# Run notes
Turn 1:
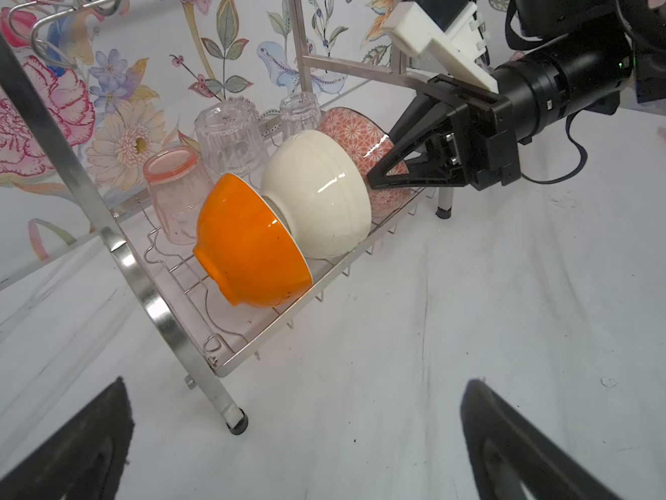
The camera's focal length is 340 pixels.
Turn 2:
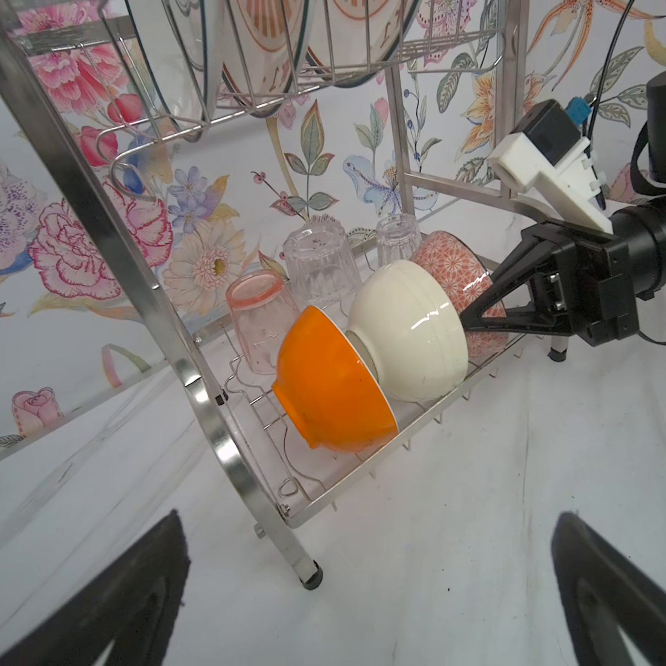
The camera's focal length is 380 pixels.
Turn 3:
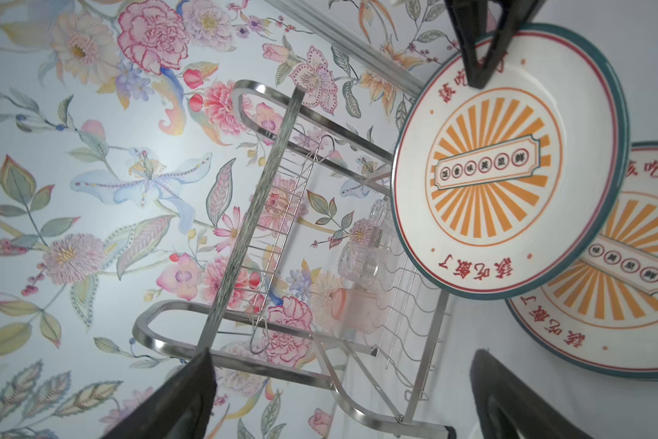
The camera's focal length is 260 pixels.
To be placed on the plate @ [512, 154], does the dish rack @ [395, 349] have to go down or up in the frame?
up
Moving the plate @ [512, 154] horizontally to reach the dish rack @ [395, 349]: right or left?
left
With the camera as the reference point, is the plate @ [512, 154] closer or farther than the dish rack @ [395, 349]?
closer
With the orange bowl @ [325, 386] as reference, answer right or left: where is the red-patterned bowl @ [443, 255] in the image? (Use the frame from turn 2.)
right
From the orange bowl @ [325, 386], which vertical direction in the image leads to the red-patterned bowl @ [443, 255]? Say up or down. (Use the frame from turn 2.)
up
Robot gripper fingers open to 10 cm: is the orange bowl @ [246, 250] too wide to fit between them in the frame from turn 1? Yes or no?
No.
